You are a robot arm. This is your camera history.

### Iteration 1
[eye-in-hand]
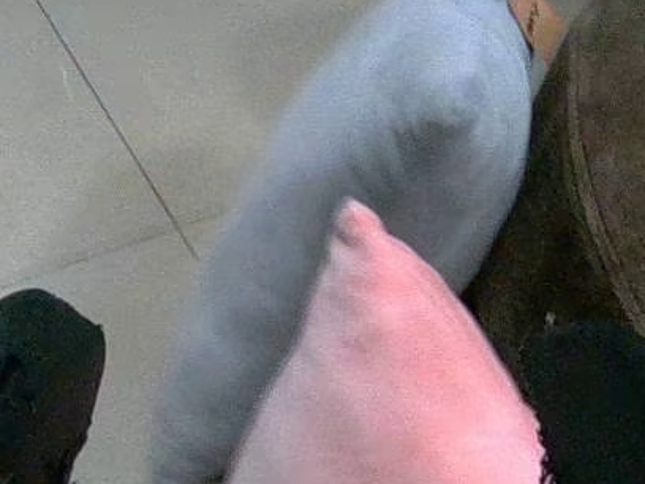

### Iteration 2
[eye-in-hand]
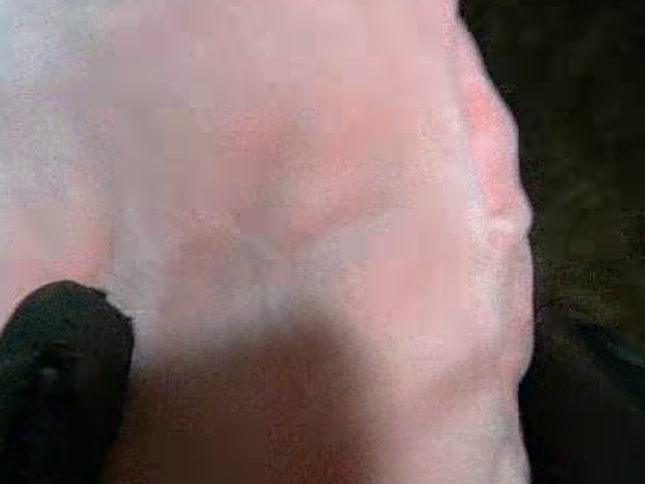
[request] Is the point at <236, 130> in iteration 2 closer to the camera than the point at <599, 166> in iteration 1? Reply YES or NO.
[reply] YES
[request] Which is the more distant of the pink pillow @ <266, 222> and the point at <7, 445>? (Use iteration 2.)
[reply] the pink pillow @ <266, 222>
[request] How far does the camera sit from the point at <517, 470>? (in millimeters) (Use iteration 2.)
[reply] about 74 mm
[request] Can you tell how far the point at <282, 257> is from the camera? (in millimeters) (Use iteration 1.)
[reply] about 337 mm
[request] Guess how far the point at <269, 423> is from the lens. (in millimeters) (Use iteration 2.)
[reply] about 75 mm
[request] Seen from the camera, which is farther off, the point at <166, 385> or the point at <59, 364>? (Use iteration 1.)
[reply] the point at <166, 385>
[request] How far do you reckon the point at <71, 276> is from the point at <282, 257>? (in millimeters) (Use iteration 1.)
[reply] about 410 mm
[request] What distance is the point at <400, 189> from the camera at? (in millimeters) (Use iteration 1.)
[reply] about 286 mm
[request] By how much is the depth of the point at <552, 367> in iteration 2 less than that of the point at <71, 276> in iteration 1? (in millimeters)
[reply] 586 mm
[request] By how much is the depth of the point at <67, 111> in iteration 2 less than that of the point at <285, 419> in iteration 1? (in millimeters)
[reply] 153 mm
